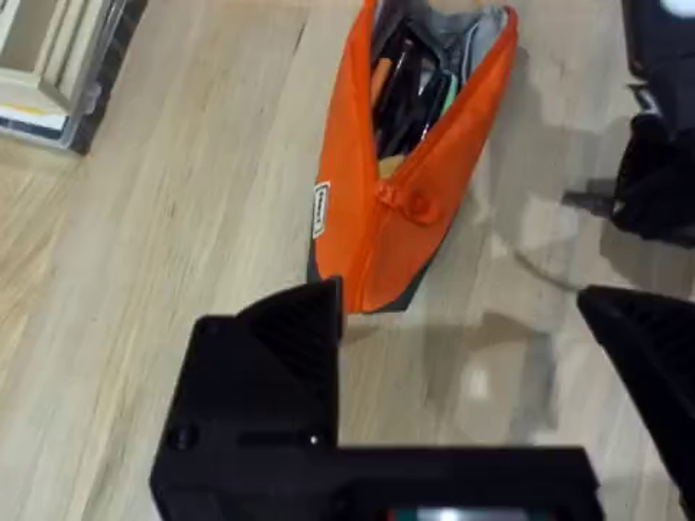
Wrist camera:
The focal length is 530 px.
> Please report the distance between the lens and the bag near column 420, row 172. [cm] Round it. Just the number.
32
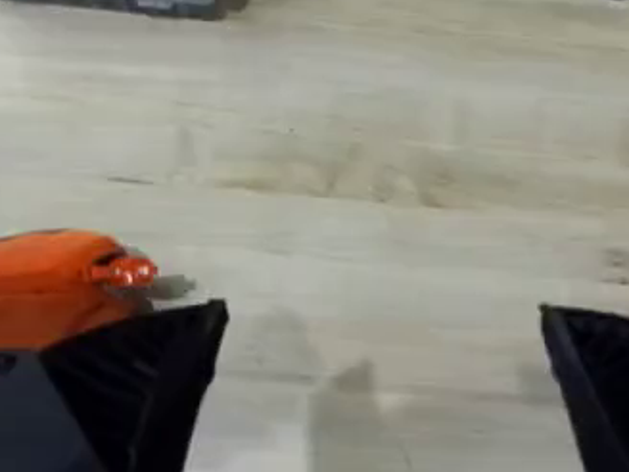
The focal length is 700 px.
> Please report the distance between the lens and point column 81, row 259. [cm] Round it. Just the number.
45
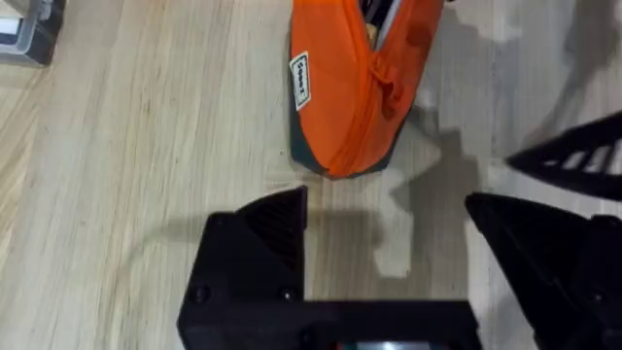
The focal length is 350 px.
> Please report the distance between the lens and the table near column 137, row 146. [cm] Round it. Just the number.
28
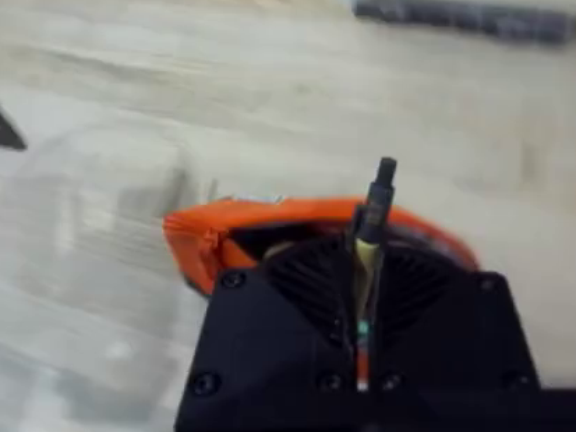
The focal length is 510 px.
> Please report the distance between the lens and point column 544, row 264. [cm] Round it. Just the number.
36
